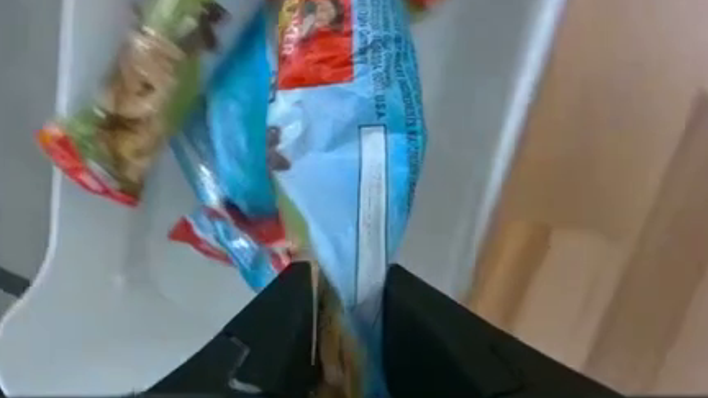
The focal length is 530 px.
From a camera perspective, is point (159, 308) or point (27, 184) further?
point (27, 184)

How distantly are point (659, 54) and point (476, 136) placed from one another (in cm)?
5.8

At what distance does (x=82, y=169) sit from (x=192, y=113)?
0.044m

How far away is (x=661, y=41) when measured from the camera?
0.556ft

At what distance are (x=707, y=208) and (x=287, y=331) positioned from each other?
0.158m

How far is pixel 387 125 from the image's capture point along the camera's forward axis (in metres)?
0.101

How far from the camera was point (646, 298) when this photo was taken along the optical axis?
7.37 inches

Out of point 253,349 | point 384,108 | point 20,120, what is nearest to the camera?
point 253,349

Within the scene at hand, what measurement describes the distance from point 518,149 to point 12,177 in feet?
4.779

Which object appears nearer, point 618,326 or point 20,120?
point 618,326

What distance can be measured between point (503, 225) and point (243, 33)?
0.111 metres

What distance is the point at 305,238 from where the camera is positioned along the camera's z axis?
101mm

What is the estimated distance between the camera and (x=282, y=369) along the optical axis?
64 millimetres

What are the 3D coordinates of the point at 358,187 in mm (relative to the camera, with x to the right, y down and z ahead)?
(0, -2, 98)

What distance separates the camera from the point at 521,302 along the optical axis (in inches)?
7.80

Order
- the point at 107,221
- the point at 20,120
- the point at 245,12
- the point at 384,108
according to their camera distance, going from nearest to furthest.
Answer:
the point at 384,108, the point at 245,12, the point at 107,221, the point at 20,120

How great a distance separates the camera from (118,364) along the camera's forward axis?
0.181 m

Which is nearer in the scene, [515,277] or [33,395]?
[33,395]

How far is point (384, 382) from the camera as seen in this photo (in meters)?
0.095

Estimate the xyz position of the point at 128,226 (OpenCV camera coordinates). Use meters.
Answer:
(-0.086, 0.011, 0.194)

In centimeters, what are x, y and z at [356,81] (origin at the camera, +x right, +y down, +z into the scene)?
(0.0, -2.3, 10.3)

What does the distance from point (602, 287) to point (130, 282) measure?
0.555 ft

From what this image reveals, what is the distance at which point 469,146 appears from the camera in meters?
0.187
